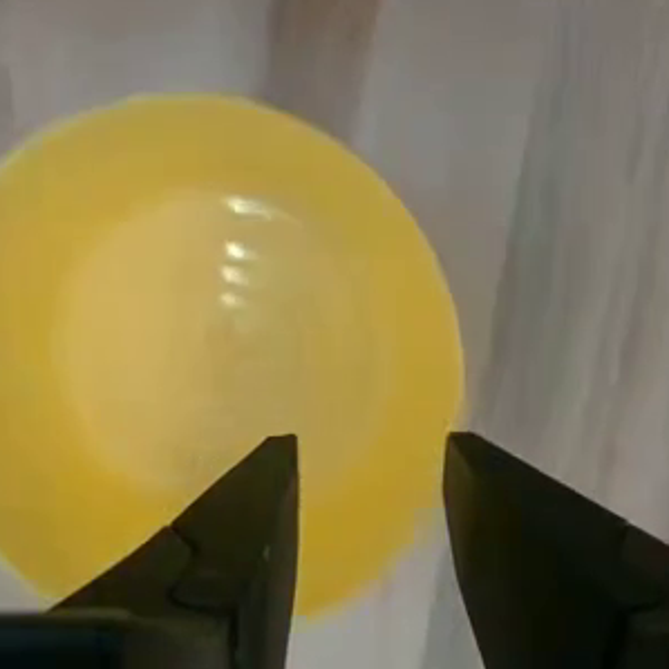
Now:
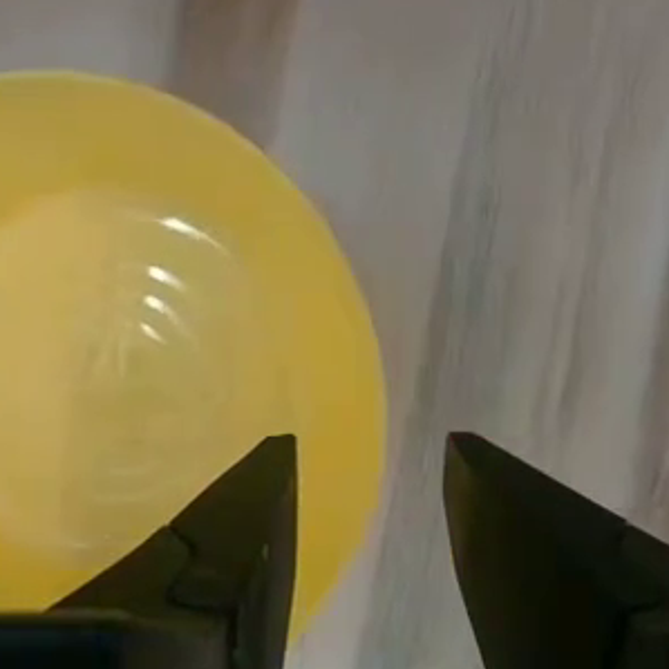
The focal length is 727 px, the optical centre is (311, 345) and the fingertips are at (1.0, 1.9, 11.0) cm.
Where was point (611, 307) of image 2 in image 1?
[667, 284]
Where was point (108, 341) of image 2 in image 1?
[219, 320]
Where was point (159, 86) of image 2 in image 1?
[256, 95]
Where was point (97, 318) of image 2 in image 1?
[209, 301]
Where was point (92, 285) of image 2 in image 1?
[205, 270]
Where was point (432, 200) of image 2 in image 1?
[501, 186]
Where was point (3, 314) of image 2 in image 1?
[130, 300]
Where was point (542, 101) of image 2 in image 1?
[601, 90]
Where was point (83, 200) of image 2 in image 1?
[197, 198]
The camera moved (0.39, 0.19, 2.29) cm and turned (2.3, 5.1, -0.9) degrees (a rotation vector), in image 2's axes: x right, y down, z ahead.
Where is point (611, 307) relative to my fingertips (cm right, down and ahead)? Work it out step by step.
Match in image 1: (667, 284)
Lens distortion: small
With the camera's turn undone = (667, 284) rotated by (-2.3, -5.1, 0.9) degrees = (590, 320)
Disparity in x = 590 - 611 = -21 px
Pixels from centre = 590 - 311 = 279 px
Depth = (focal length * move right - pixels from centre * move ahead) / disparity = (727 * 0.39 - 279 * 2.29) / (-21) = (283.53 - 638.91) / (-21) = -355.38 / (-21) = 16.9 cm
Right of the camera = (x - centre x) * depth / focal length = (611 - 311) * 16.9 / 727 = 7.0 cm
Down from the camera = (y - centre y) * depth / focal length = (307 - 345) * 16.9 / 727 = -0.9 cm
Offset = (right, down, depth) - fingertips = (7.0, -0.9, 16.9) - (1.0, 1.9, 11.0) = (6.0, -2.8, 5.9) cm
Would the fingertips close on that exact spot? no
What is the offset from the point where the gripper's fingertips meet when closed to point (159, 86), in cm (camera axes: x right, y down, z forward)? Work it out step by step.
Match in image 1: (256, 95)
Lens distortion: small
With the camera's turn undone = (256, 95) rotated by (-2.3, -5.1, 0.9) degrees = (195, 123)
Disparity in y = 123 - 86 = 37 px
Pixels from centre = 123 - 345 = -222 px
Depth = (focal length * move down - pixels from centre * move ahead) / disparity = (727 * 0.19 - (-222) * 2.29) / 37 = (138.13 - (-508.38)) / 37 = 646.51 / 37 = 17.5 cm
Right of the camera = (x - centre x) * depth / focal length = (159 - 311) * 17.5 / 727 = -3.7 cm
Down from the camera = (y - centre y) * depth / focal length = (86 - 345) * 17.5 / 727 = -6.2 cm
Offset = (right, down, depth) - fingertips = (-3.7, -6.2, 17.5) - (1.0, 1.9, 11.0) = (-4.7, -8.1, 6.5) cm
Would the fingertips close on that exact spot? no
